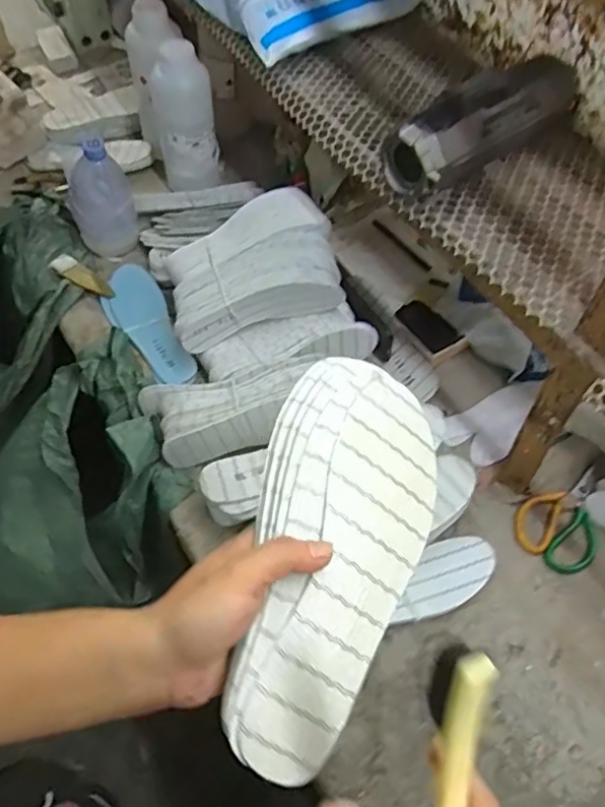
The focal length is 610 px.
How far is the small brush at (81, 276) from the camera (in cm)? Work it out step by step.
Opposite edges: (54, 259), (112, 296)
True size parallel to the image plane ≈ 10.9 cm
Size in pixels = √((112 - 54)² + (296 - 259)²) = 69 px
Depth = focal length · true size / size in pixels = 610 · 10.9 / 69 = 96.4 cm
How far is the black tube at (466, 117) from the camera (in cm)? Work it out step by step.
Opposite edges: (385, 172), (574, 70)
True size parallel to the image plane ≈ 23.3 cm
Size in pixels = √((574 - 385)² + (172 - 70)²) = 215 px
Depth = focal length · true size / size in pixels = 610 · 23.3 / 215 = 66.1 cm
